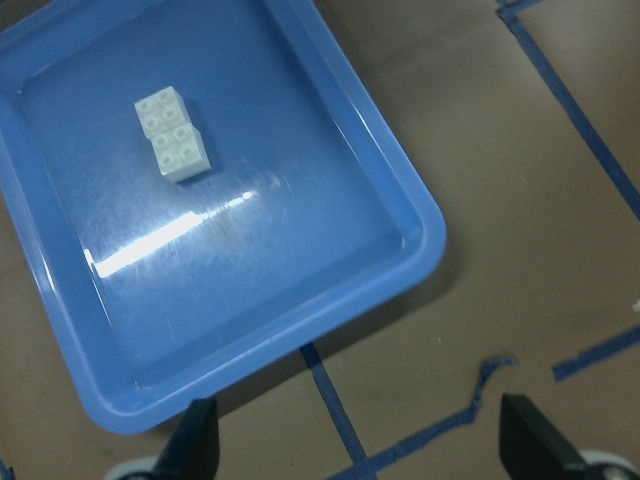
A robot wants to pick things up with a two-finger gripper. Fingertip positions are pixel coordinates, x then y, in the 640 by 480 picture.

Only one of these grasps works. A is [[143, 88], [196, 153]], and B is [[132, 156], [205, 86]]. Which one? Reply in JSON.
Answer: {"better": "B", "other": "finger_hits_object"}

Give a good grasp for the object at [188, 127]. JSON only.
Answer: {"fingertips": [[144, 154], [210, 121]]}

